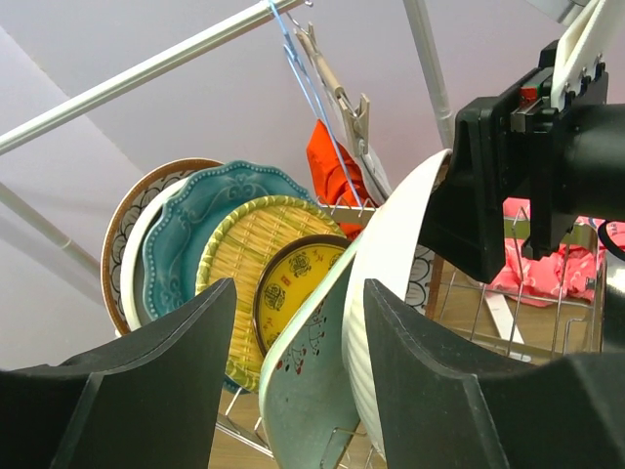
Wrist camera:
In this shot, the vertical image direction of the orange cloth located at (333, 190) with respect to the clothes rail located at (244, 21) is down.
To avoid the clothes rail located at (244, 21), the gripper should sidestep right.
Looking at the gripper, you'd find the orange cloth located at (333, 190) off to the right in this shot.
